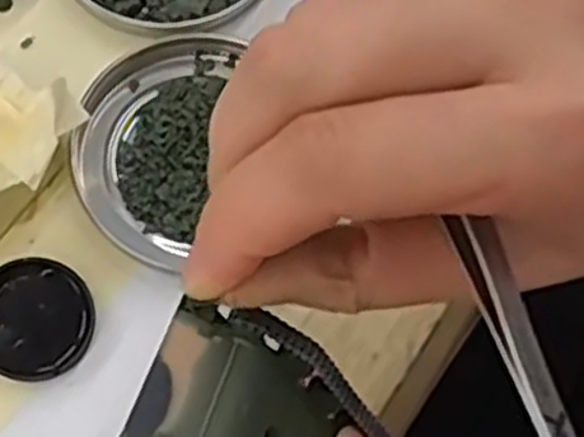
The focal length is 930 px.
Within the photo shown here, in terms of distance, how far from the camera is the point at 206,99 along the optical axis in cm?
29.3

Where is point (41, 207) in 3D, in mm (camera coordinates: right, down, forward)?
(-78, -3, 282)

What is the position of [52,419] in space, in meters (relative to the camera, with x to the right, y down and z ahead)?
(-0.069, 0.058, 0.261)

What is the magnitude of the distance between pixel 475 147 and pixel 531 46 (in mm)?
20

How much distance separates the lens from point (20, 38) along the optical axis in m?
0.302

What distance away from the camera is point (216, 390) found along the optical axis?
0.178m

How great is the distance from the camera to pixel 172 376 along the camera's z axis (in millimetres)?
177

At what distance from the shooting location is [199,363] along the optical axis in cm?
18.1

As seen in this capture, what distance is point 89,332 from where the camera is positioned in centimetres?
26.7

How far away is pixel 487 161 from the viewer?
0.518 ft

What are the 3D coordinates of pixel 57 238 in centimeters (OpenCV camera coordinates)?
(-7.2, 0.6, 27.8)

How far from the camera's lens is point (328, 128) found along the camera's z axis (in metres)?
0.159

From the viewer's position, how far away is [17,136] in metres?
0.253

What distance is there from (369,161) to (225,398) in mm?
55
